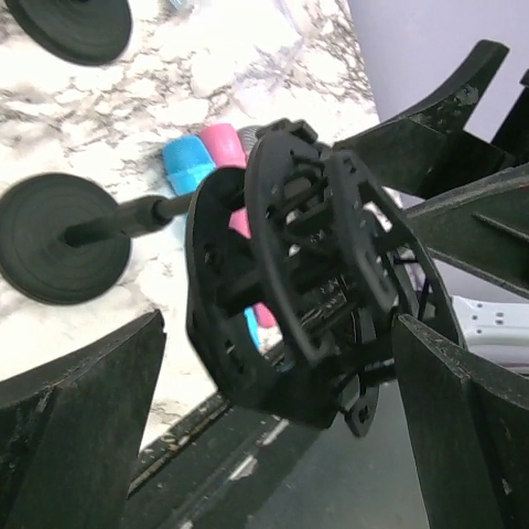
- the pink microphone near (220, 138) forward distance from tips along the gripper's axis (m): 0.315
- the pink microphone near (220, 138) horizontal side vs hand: left
